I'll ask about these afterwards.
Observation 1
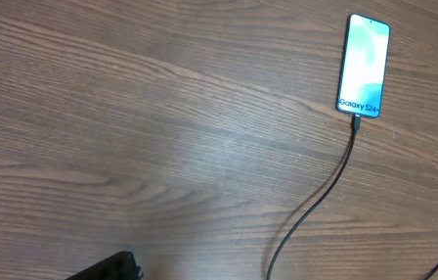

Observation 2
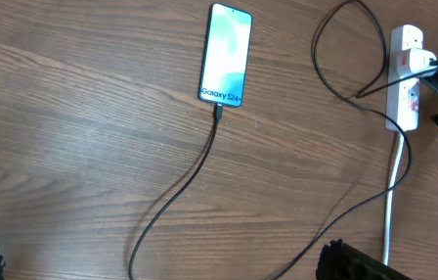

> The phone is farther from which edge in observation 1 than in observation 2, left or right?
left
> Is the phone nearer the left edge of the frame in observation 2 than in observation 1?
yes
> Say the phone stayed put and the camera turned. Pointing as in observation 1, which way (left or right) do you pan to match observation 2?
right
